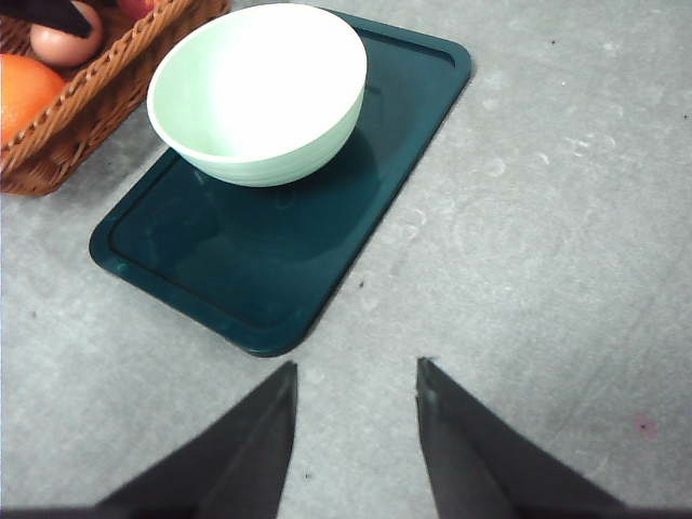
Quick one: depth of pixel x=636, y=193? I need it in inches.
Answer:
11.7 inches
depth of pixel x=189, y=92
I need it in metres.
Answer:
0.318 metres
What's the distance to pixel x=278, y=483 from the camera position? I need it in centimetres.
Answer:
10.3 centimetres
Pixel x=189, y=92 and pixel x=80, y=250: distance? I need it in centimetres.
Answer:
12.7 centimetres
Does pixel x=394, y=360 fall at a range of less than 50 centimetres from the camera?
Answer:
yes
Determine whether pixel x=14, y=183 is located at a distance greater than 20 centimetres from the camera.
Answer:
yes
